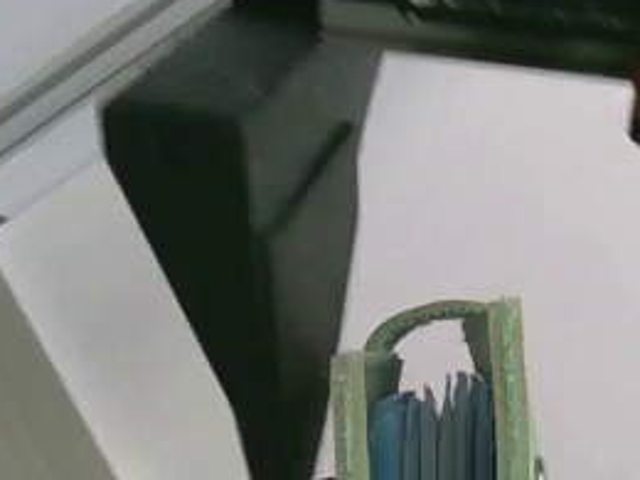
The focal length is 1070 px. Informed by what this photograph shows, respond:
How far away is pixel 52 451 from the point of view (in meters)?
0.685

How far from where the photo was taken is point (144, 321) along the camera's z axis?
2.561 feet

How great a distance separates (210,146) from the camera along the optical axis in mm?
150

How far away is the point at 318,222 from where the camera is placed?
0.570 ft

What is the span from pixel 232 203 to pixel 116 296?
65.1 cm

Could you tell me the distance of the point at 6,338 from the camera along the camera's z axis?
729 millimetres

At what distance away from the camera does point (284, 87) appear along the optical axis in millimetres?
156

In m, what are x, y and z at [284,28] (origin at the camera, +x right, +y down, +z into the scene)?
(-0.005, -0.031, 0.165)

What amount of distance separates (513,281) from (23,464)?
1.090 feet

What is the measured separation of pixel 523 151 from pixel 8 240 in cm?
38.0

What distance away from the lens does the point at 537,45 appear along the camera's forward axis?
0.137 m

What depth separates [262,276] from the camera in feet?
0.521

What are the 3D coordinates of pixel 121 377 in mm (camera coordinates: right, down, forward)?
(-139, 100, 777)

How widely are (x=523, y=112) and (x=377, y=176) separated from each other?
109mm

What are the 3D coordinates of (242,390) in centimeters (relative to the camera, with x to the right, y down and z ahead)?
(-1.2, 2.4, 16.9)

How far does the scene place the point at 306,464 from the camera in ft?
0.582

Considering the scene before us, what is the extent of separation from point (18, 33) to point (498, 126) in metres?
0.316
